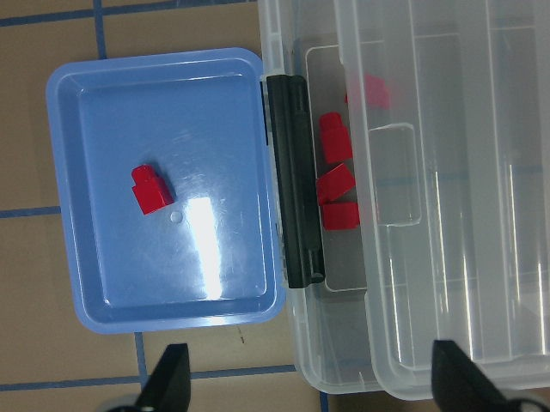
Tell me whether the jaws would still fall short of the red block @ column 151, row 192 once pushed 100 mm along their axis.

Yes

My fingers vs the red block @ column 151, row 192: how far apart, left to right (mm)?

Probably 166 mm left.

For alignment with the red block @ column 151, row 192, how much vertical motion in the tool frame does the gripper need (mm)?

Just 39 mm up.

